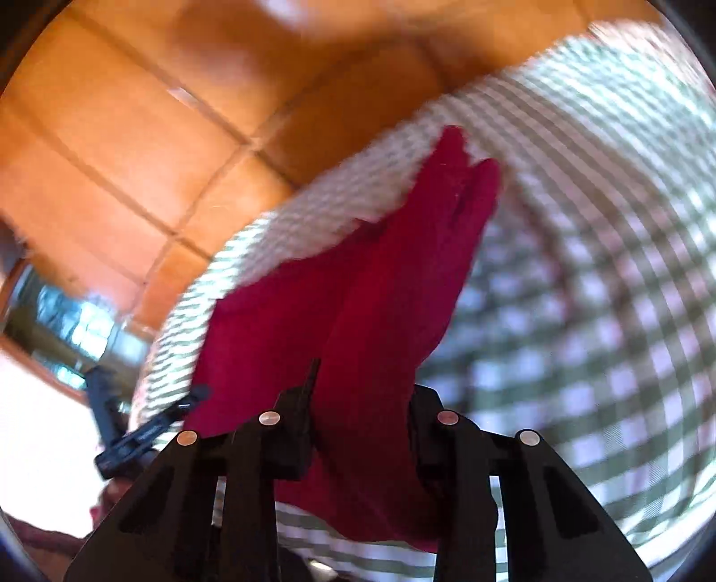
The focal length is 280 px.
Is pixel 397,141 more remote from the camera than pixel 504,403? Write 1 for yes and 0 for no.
1
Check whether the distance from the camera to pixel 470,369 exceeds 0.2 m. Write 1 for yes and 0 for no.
0
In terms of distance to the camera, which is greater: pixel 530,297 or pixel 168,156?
Pixel 168,156
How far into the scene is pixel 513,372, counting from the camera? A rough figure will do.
~0.13 m
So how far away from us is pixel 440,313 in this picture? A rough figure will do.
~0.16 m
